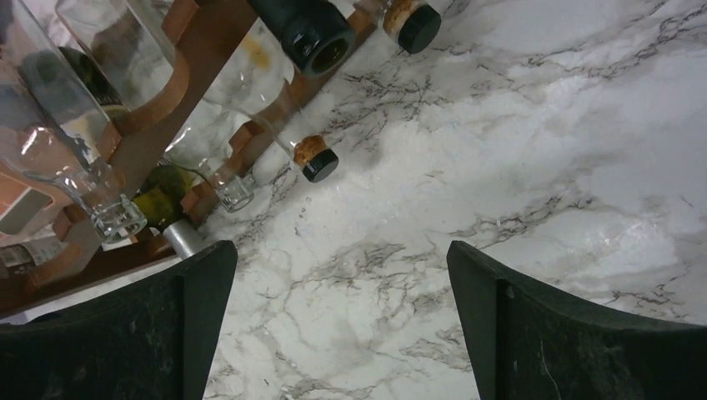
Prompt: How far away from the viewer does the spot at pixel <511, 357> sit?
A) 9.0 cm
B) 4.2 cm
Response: A) 9.0 cm

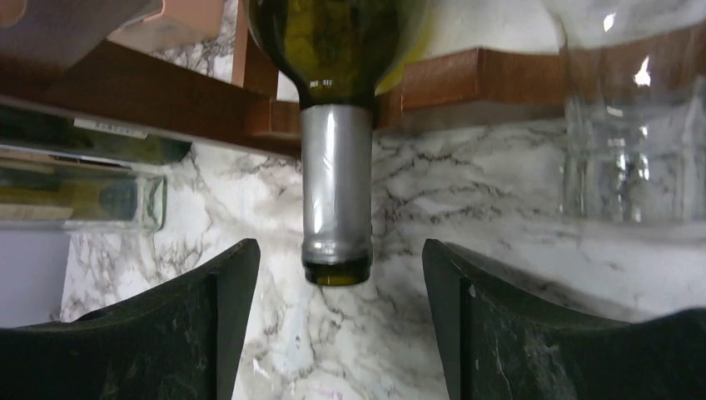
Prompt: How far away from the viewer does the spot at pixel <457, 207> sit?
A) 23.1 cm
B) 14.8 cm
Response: B) 14.8 cm

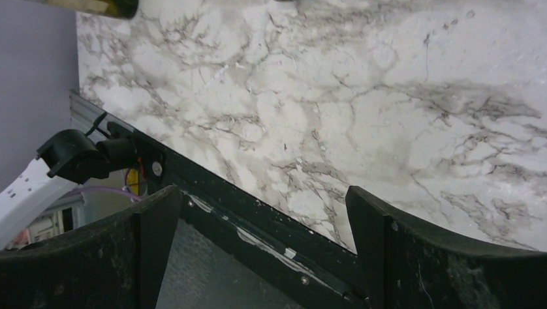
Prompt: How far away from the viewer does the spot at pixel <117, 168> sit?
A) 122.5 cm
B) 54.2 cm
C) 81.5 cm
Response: B) 54.2 cm

